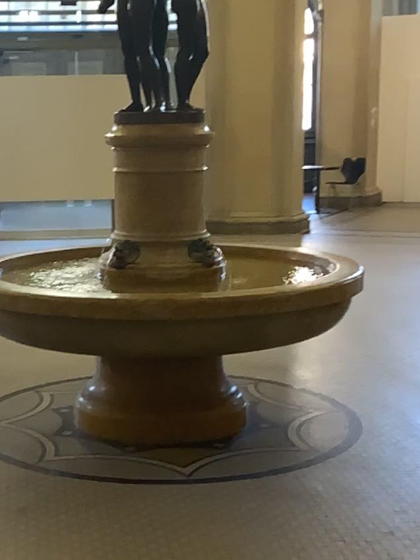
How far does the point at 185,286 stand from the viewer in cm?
464

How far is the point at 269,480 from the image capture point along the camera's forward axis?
14.7 ft

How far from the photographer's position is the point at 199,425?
16.4 feet

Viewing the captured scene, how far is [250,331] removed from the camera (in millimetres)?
4471

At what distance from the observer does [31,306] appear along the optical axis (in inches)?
178
